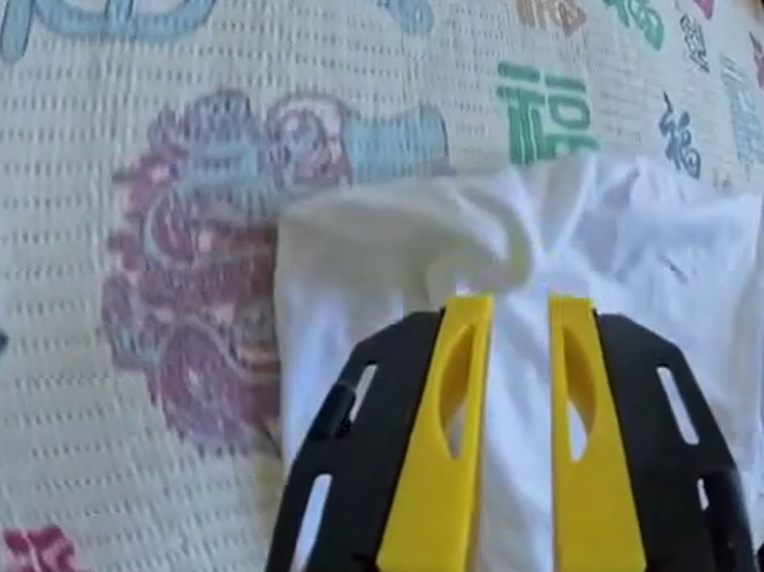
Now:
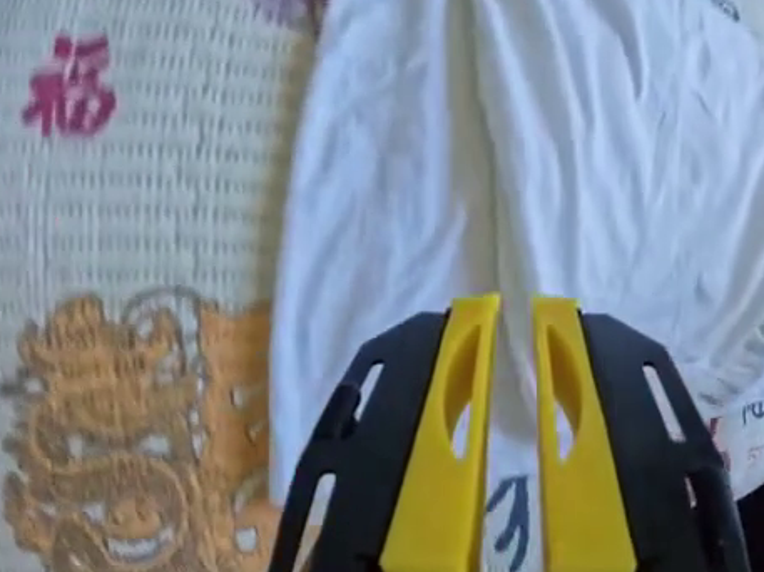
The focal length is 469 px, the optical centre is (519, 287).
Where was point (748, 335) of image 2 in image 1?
hidden
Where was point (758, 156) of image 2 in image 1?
[724, 312]
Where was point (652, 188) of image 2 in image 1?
hidden
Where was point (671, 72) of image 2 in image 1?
[642, 286]
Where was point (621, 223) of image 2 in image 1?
hidden
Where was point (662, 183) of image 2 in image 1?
hidden
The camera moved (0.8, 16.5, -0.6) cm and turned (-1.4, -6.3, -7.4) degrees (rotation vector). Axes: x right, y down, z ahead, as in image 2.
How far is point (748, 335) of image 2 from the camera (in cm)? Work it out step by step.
In image 1: hidden, so can't triangulate
Depth ≈ 39.6 cm
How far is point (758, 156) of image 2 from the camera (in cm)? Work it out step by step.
In image 1: (724, 312)
Lens distortion: too large to triangulate
Depth ≈ 40.1 cm
